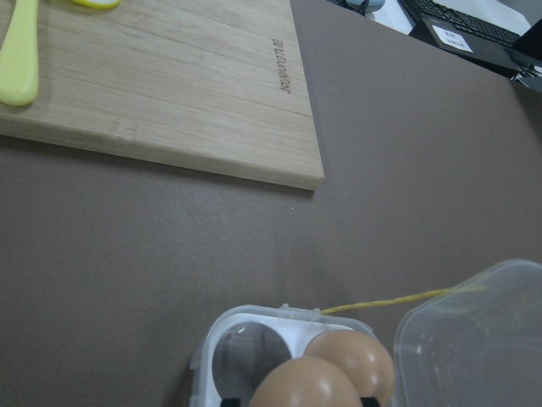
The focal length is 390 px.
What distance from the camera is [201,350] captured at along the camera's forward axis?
0.667 ft

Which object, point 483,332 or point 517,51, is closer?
point 483,332

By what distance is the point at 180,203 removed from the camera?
9.85 inches

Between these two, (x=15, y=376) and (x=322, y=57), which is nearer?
(x=15, y=376)

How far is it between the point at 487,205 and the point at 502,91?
271mm

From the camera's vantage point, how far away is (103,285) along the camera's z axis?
0.205 m

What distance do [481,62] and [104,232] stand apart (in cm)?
73.5

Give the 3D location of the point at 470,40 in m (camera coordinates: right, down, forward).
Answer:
(0.376, -0.312, 0.741)

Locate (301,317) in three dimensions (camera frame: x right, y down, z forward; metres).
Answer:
(0.016, 0.058, 0.205)

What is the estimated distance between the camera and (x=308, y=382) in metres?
0.142

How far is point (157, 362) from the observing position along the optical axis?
0.197m

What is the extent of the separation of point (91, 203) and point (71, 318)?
0.066 metres

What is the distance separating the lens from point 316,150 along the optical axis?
0.307m

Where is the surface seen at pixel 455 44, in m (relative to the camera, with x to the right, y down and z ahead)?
(0.324, -0.284, 0.693)

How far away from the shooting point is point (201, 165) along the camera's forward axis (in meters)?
0.264

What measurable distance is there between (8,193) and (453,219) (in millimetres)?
344

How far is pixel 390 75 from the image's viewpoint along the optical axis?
17.90 inches

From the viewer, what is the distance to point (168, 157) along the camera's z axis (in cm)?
25.4

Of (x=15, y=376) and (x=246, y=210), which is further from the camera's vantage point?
(x=246, y=210)

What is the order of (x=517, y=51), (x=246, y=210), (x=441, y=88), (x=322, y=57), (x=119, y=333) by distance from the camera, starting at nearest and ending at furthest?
(x=119, y=333) < (x=246, y=210) < (x=322, y=57) < (x=441, y=88) < (x=517, y=51)

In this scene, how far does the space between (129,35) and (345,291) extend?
0.239 meters

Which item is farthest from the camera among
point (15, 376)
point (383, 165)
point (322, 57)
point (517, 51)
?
point (517, 51)

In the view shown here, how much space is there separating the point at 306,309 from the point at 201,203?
0.313 feet
